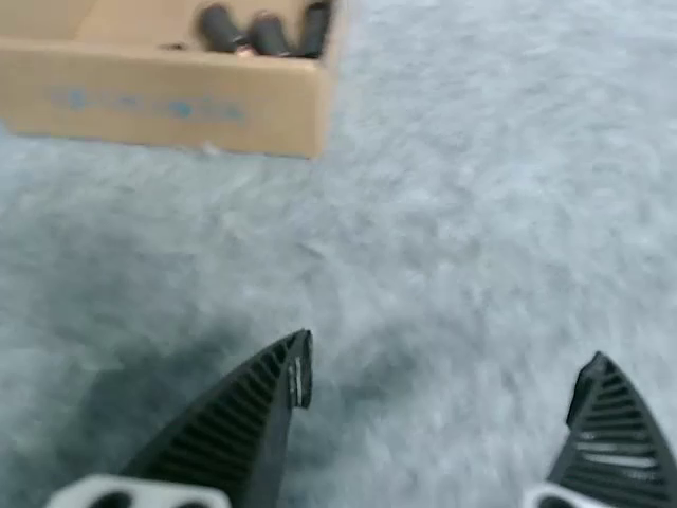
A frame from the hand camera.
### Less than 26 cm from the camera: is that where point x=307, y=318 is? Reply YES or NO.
YES

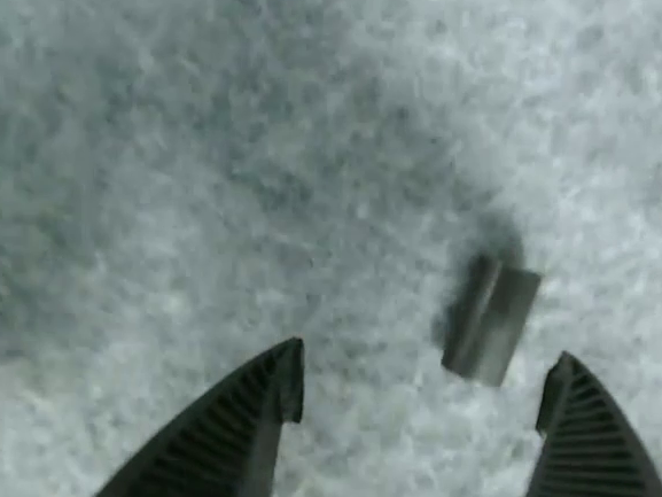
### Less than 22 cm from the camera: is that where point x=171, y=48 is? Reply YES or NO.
YES

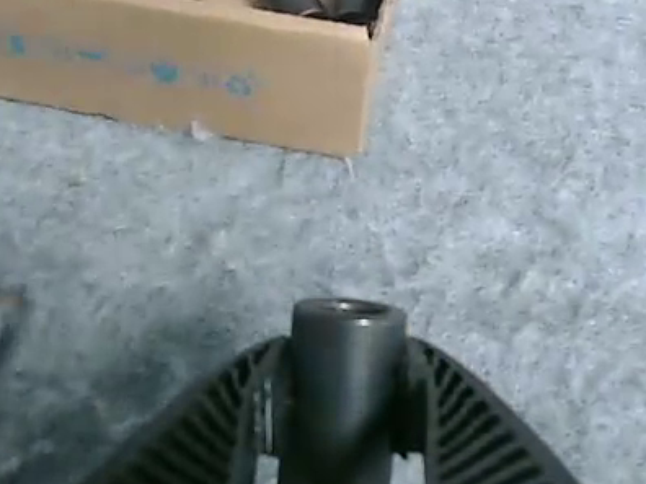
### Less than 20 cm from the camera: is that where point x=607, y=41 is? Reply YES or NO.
NO

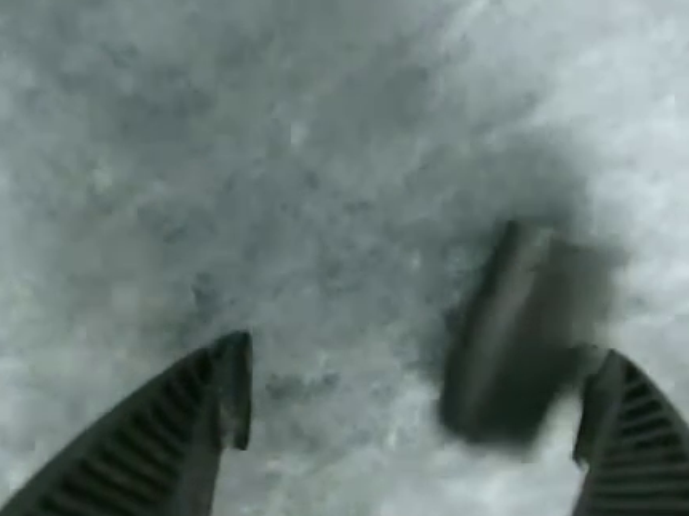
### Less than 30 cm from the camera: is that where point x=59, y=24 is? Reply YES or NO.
YES

